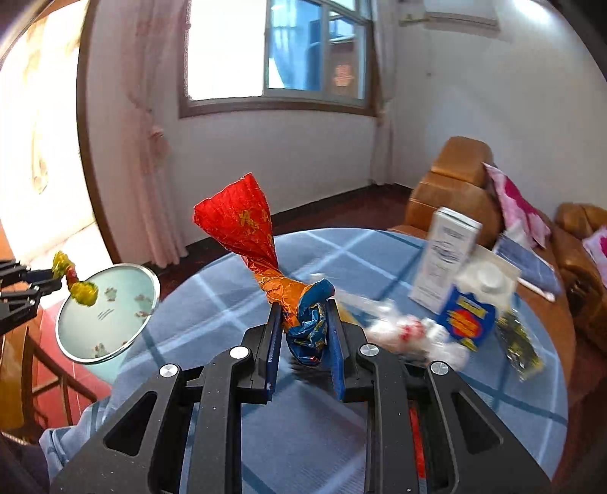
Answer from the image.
camera range to the spot at (230, 62):
102.6 cm
estimated depth of the white carton @ (444, 258):
24.3 cm
more distant: the counter @ (213, 304) or the red-and-blue wrapper @ (262, 258):
The counter
lens-to-spot at (428, 312) distance:
27.6 cm
shallower of the spot at (138, 355) and the spot at (447, 315):
The spot at (138, 355)
the counter @ (213, 304) to the spot at (230, 62) straight line:
143.6 cm
measured depth of the spot at (189, 287):
30.1 cm
